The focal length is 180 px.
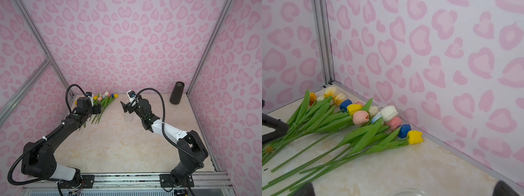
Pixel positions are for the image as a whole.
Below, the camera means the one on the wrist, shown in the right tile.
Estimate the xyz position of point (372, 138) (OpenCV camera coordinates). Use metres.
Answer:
(-0.052, 0.095, 0.467)

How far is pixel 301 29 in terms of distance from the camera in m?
0.636

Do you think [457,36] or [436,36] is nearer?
[457,36]

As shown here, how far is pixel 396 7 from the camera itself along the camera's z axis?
0.467m

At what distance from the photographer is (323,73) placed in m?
0.765

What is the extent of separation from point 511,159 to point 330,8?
69.2cm

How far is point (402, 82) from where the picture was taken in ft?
1.811

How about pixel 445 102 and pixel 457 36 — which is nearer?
pixel 457 36

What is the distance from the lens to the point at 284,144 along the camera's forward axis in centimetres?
47.4

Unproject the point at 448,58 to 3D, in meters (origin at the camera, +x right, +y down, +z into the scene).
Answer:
(0.136, -0.091, 0.429)

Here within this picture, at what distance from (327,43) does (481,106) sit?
1.903 ft

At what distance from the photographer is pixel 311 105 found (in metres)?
0.600

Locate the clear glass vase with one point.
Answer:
(408, 190)

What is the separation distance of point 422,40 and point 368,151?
294 mm

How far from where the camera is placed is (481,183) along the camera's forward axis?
41.6 centimetres

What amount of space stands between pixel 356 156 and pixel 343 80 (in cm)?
37.6

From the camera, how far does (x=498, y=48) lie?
13.95 inches

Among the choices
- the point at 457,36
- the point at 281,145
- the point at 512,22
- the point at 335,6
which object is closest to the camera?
the point at 512,22
